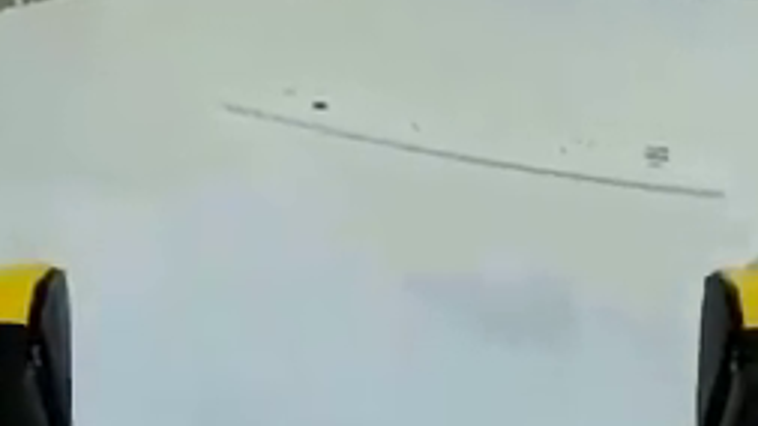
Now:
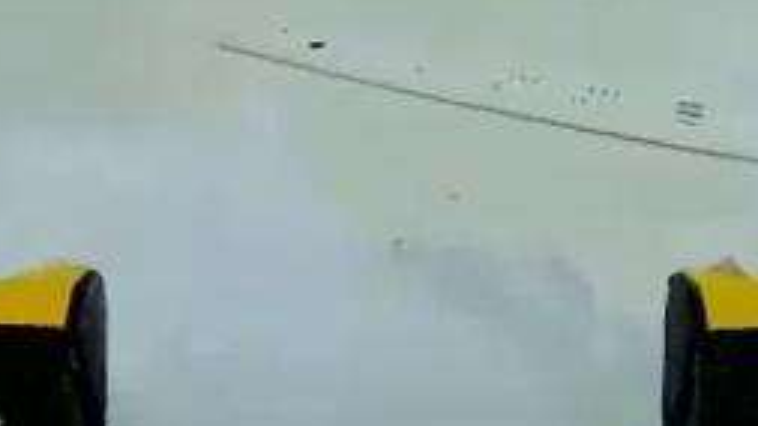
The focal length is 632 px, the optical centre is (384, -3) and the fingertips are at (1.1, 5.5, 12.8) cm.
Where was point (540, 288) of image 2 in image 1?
[537, 313]
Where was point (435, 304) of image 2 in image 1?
[428, 338]
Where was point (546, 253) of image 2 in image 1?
[535, 287]
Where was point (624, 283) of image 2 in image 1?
[608, 305]
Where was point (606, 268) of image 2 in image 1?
[592, 294]
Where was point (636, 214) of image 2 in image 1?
[613, 249]
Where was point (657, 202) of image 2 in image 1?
[632, 237]
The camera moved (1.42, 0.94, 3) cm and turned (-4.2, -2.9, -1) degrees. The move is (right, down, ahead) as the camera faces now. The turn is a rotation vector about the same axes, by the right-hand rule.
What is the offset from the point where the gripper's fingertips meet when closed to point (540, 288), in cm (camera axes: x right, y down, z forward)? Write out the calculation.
Same point in image 1: (537, 313)
Lens distortion: too large to triangulate
Estimated depth ≈ 15.9 cm
Right of the camera ≈ 4.4 cm
Down from the camera ≈ 8.1 cm
From the fingertips = (right, down, depth) - fingertips = (4.4, 8.1, 15.9) - (1.1, 5.5, 12.8) = (3.3, 2.6, 3.1) cm
Between the fingers? no
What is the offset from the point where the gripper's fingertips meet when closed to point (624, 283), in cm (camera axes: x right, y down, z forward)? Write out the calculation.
Same point in image 1: (608, 305)
Lens distortion: too large to triangulate
Estimated depth ≈ 15.8 cm
Right of the camera ≈ 6.9 cm
Down from the camera ≈ 8.2 cm
From the fingertips = (right, down, depth) - fingertips = (6.9, 8.2, 15.8) - (1.1, 5.5, 12.8) = (5.8, 2.7, 3.0) cm
Between the fingers? no
